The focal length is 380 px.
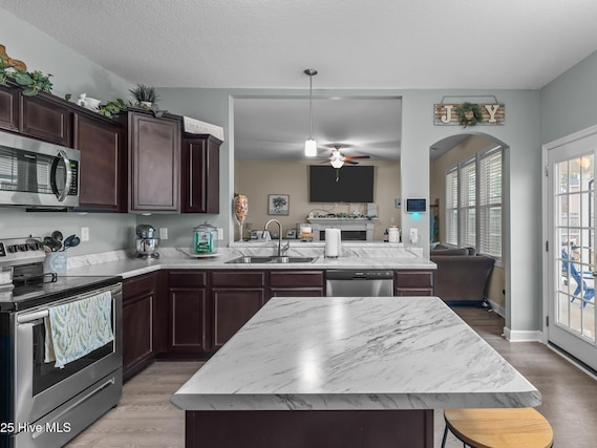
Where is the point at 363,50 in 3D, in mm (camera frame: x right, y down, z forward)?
(533, -1410, 3107)

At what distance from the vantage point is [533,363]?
3.30 m

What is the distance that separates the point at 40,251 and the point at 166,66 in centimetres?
190

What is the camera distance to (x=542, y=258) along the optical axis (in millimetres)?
3778

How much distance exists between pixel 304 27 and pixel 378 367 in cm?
252

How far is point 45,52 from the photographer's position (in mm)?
2966

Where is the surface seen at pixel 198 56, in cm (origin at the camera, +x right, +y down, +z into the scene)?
(-84, -142, 327)

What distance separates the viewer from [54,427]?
205cm

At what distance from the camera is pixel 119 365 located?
2631mm

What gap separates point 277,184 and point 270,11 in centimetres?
678

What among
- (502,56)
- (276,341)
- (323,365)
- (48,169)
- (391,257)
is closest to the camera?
(323,365)

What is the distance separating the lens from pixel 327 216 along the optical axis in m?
9.04

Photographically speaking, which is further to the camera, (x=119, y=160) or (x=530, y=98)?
(x=530, y=98)

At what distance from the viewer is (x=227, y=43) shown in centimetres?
304

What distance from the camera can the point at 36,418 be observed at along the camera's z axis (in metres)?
1.94

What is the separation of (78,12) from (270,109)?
104 inches

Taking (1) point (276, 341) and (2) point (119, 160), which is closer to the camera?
(1) point (276, 341)

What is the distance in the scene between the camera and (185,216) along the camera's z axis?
4017 mm

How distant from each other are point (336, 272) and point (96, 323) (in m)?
1.89

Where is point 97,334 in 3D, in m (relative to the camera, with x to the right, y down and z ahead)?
(-1.20, 0.66, 2.32)

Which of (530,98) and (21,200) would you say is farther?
(530,98)

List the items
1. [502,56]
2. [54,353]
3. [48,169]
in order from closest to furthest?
[54,353], [48,169], [502,56]

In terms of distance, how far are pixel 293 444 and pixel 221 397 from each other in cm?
25
